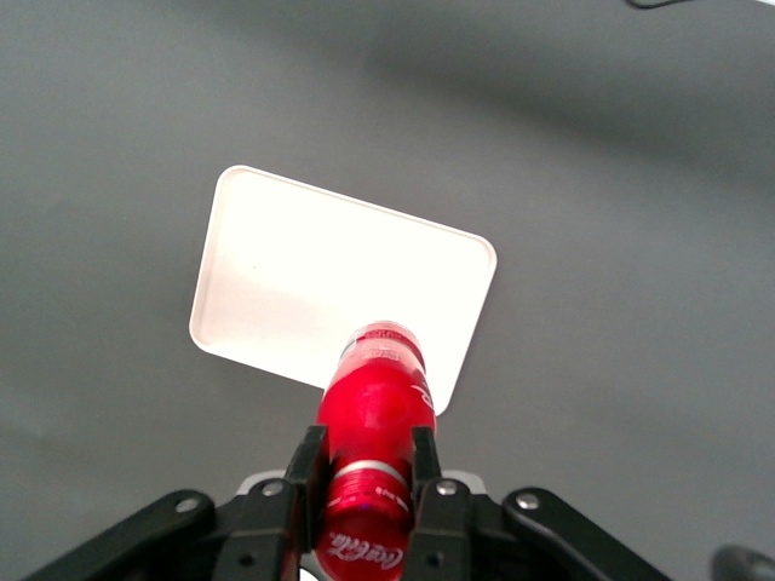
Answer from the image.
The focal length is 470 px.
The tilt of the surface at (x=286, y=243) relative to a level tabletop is 0 deg.
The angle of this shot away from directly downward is 12 deg.
